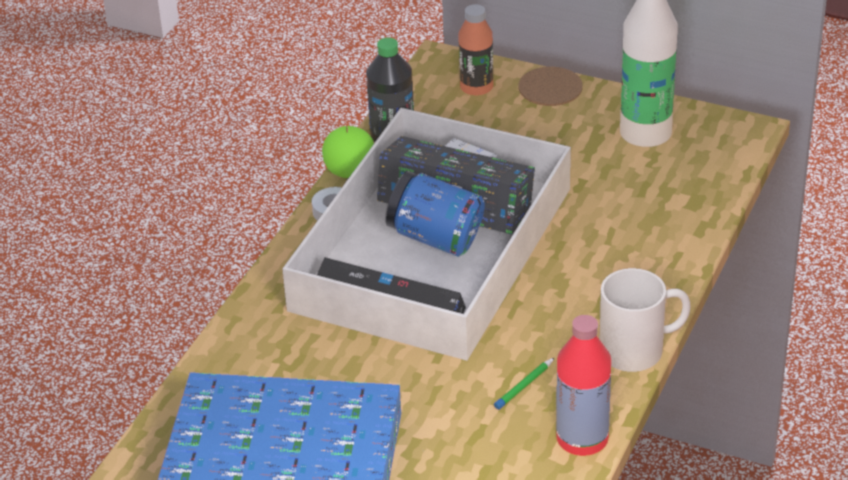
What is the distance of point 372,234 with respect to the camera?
109.69 inches

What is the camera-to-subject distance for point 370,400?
2.47 metres

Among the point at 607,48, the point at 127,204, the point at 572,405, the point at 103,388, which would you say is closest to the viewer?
the point at 572,405

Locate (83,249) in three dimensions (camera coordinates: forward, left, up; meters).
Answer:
(4.077, 0.692, -0.019)

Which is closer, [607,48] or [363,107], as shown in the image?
[607,48]

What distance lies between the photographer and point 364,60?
179.35 inches

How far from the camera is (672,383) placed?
11.569ft

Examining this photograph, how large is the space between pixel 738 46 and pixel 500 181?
527 millimetres

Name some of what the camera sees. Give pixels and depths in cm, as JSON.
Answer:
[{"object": "coaster", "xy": [550, 86], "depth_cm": 303.8}, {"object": "bottle", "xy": [387, 86], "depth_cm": 287.3}]

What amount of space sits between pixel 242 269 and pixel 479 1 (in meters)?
1.04

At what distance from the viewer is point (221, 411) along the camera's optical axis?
2460 millimetres

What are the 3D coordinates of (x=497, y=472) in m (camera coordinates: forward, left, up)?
(2.437, -0.089, -0.282)

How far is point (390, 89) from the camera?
2876 mm

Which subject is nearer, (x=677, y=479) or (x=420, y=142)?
(x=420, y=142)

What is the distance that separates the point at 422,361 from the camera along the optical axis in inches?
102.01

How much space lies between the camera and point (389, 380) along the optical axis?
8.419 ft

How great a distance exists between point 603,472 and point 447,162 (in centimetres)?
54.8

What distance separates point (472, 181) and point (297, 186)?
1509 mm
